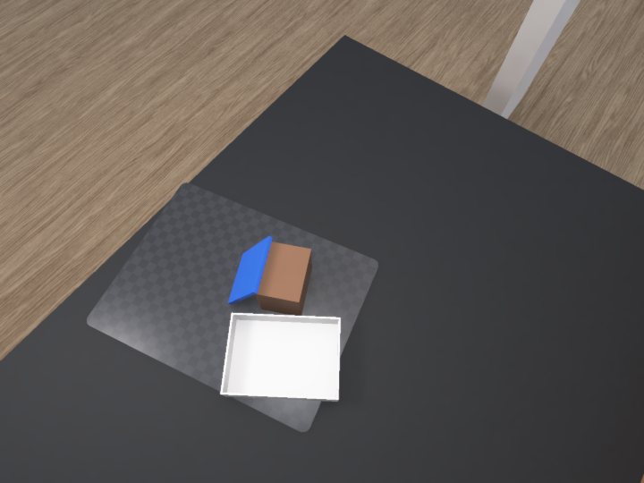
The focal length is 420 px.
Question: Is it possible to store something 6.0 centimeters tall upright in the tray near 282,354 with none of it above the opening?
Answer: nope

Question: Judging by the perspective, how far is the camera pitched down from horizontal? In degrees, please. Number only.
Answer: 65

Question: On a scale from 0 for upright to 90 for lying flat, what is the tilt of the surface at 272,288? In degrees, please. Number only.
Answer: 90

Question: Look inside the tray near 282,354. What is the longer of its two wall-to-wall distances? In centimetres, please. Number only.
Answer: 18.1

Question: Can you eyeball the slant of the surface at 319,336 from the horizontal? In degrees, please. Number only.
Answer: 0

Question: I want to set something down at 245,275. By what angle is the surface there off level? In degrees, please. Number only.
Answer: 59

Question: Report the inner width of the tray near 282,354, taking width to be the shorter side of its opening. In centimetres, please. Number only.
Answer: 12.6

